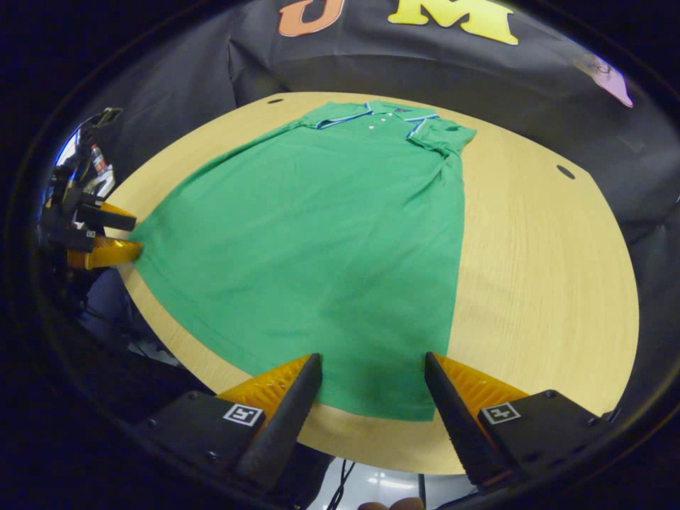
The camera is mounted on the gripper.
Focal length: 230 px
- distance from camera to the spot at 406,92: 484 millimeters.
- depth to the spot at 409,297: 161 millimeters.
- deeper of the spot at 289,278 and the spot at 314,413: The spot at 289,278.
- lens-to-spot at 467,298 distance: 156 millimeters.
- the spot at 548,154 vs the spot at 355,406 farther: The spot at 548,154.
- distance between the spot at 406,92 and the spot at 314,413: 780 millimeters.
- true distance the spot at 289,278 to the spot at 355,406: 119 millimeters.
